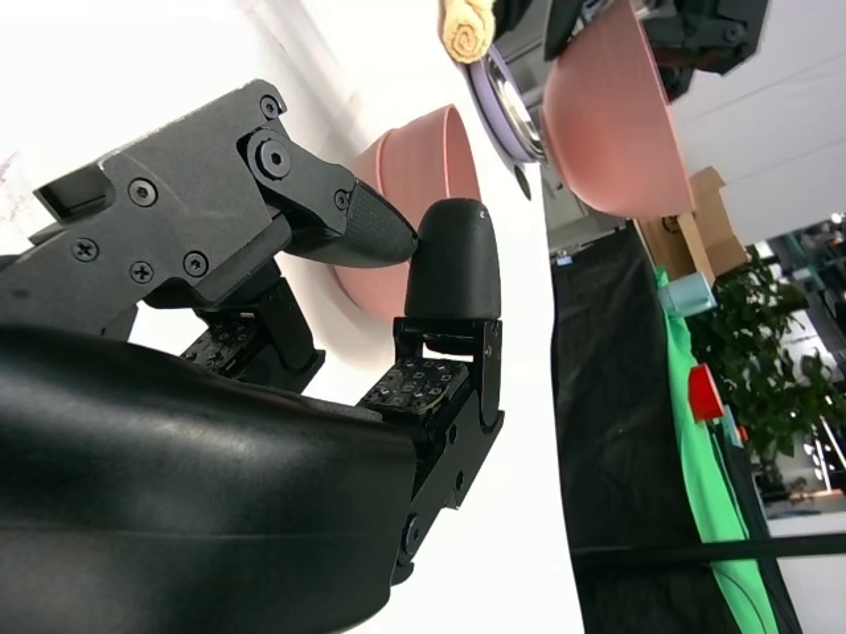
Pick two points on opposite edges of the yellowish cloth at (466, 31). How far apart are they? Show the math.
Real size: about 6.0 cm
Endpoints: (442, 31), (493, 31)
Size in the image = 493 - 442 = 51 px
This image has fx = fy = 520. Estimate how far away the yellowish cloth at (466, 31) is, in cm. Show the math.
Distance from the camera = focal length * real size / size in the image = 520 * 6.0 / 51 = 61.2 cm
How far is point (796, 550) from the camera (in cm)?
65.9
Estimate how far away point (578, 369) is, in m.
0.964
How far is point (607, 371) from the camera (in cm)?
93.7
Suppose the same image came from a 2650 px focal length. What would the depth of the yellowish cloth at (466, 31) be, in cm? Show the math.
Distance from the camera = focal length * real size / size in the image = 2650 * 6.0 / 51 = 311.8 cm
